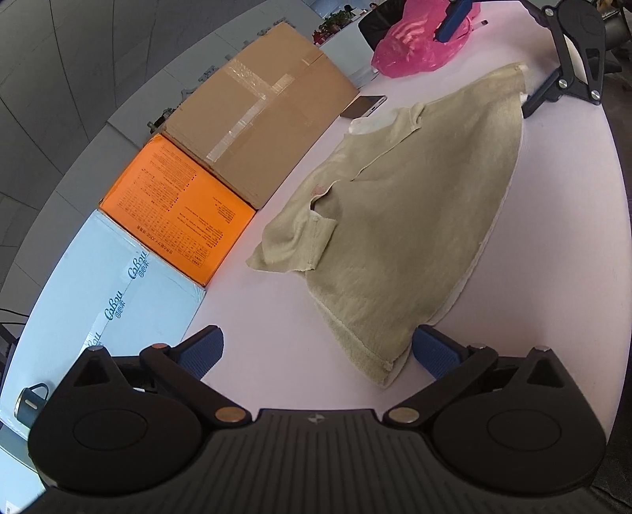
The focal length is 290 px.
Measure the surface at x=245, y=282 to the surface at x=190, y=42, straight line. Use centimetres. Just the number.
499.5
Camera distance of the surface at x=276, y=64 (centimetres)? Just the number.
57.4
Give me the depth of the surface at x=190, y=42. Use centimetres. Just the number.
343.6
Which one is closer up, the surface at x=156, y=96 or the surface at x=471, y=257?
surface at x=471, y=257
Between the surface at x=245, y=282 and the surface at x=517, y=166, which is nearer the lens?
surface at x=517, y=166
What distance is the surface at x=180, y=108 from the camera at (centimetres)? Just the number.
50.5
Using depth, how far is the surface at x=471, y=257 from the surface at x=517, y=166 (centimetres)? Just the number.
7.9
